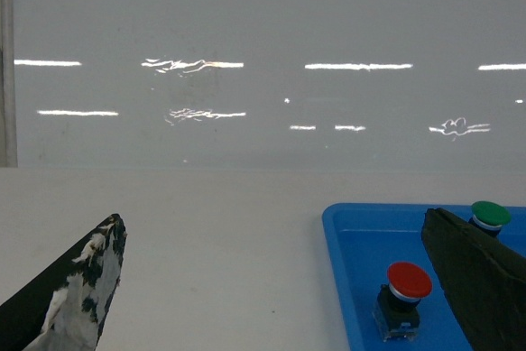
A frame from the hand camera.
Input: what's the in-plane offset to the shallow blue tray seen at (368, 235) from the tool tip's line
Measure in centimetres.
Output: 15.4 centimeters to the right, 28.0 centimeters down
Input: In your own frame, how far and which ways do you need to move to touch the red button seen at (410, 281)? Measure in centimetres.
Output: 14.1 centimeters to the right, 20.4 centimeters down, 14.6 centimeters forward
Input: Please say distance from gripper finger tip until the green-capped button seen at (491, 213). Measure in centimetres.
Output: About 41.4 centimeters
Input: how far is the shallow blue tray seen at (368, 235) in front of gripper along the direction its pointing
Measure in centimetres.
Output: About 28.0 centimeters
